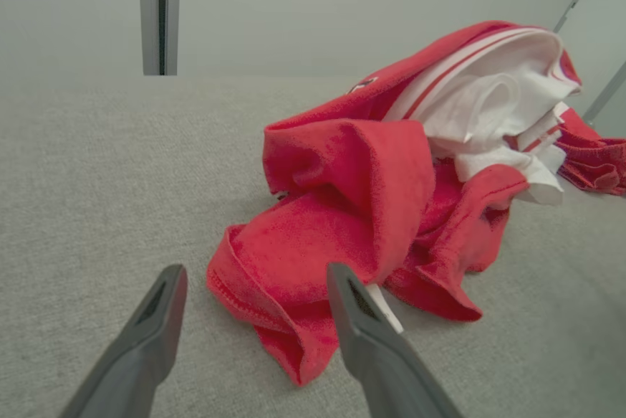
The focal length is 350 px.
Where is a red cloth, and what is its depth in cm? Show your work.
Position in the image: (601, 168)
Endpoints: (588, 190), (616, 138)
Size in pixels = sqrt((616 - 588)^2 + (190 - 138)^2) = 59 px
Real size: about 5.7 cm
Depth = focal length * real size / size in pixels = 350 * 5.7 / 59 = 33.8 cm
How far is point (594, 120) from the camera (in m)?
0.97
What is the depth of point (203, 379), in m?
0.15
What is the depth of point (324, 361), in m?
0.15
